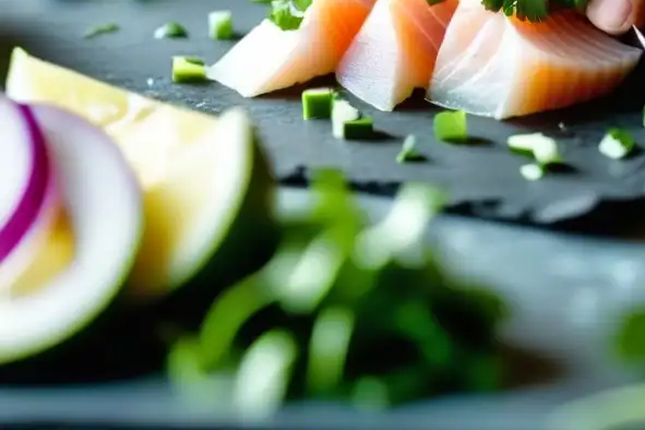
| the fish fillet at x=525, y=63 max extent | 55 mm |
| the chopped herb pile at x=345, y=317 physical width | 72 mm |
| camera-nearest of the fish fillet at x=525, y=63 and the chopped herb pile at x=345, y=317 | the chopped herb pile |
